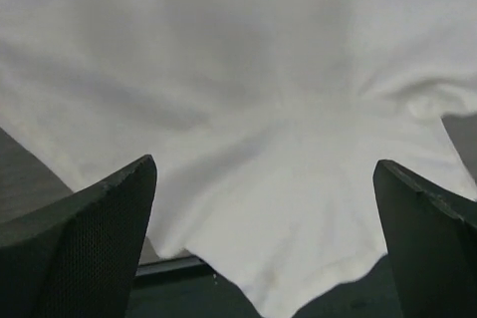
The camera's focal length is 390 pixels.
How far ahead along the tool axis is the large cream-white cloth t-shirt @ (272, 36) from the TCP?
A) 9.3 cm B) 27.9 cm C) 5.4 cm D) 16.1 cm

A

